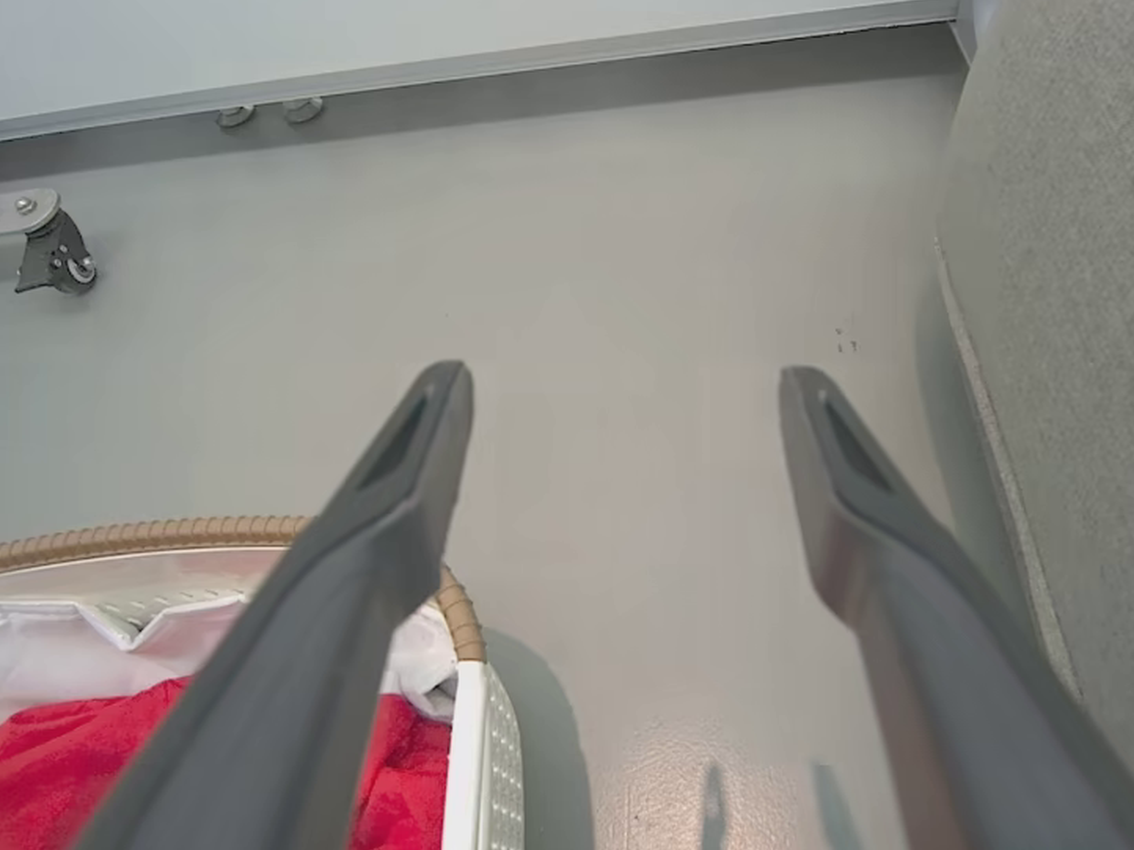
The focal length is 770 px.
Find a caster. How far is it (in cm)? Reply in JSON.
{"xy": [55, 264], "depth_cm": 59.9}
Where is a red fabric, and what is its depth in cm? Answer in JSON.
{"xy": [0, 830], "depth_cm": 30.8}
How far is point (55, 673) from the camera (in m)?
0.350
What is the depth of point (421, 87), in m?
0.733
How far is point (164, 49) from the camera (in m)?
0.608
